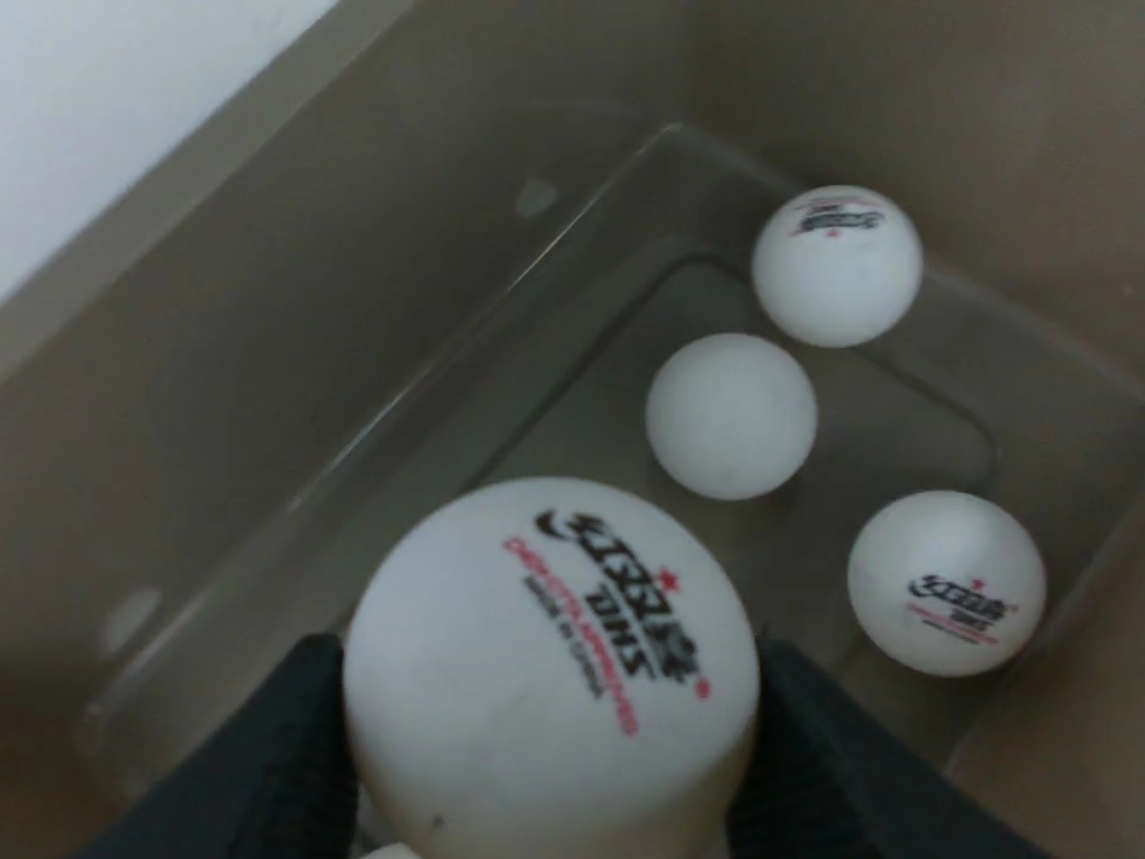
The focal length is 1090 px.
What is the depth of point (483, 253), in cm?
30.2
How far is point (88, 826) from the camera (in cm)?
25.6
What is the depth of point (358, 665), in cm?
10.1
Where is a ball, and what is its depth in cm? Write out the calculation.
Pixel: (943, 557)
Edges: (848, 584), (1045, 584)
Size in pixels = 1045 − 848 = 197 px
Physical size ≈ 4.1 cm
Distance from the camera = focal length × physical size / size in pixels = 1090 × 4.1 / 197 = 22.7 cm
